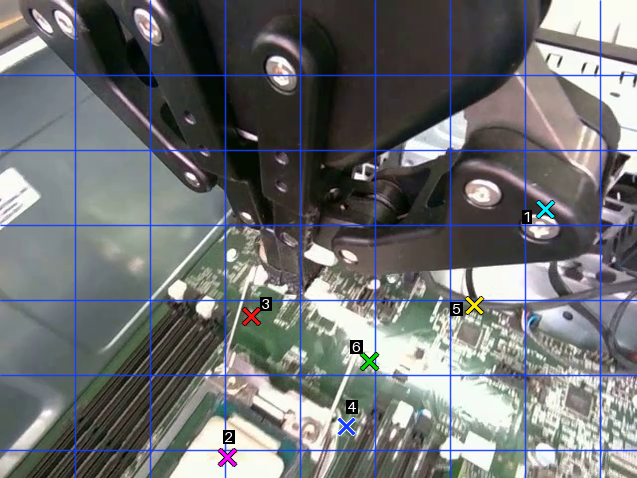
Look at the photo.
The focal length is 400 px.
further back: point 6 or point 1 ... Point 6
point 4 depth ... 190 mm
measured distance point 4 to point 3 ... 79 mm
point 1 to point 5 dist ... 163 mm
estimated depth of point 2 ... 177 mm
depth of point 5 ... 216 mm
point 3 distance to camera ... 226 mm
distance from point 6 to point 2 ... 82 mm
